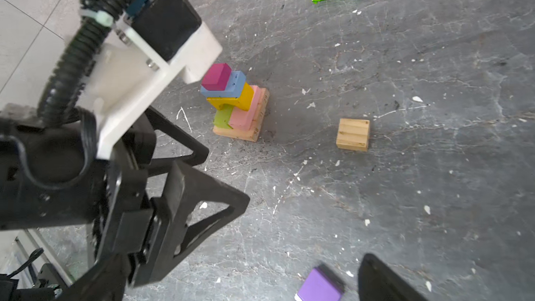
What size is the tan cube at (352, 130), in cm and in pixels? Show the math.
Physical size ≈ 3.2 cm
Edge pixels: (351, 149), (354, 119)
Size in pixels = √((354 − 351)² + (149 − 119)²) = 30 px
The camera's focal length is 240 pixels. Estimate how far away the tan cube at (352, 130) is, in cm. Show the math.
Depth = focal length × physical size / size in pixels = 240 × 3.2 / 30 = 25.6 cm
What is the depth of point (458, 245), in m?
0.190
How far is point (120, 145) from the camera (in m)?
0.134
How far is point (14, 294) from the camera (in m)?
0.355
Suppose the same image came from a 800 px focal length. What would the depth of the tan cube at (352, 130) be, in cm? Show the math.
Depth = focal length × physical size / size in pixels = 800 × 3.2 / 30 = 85.3 cm
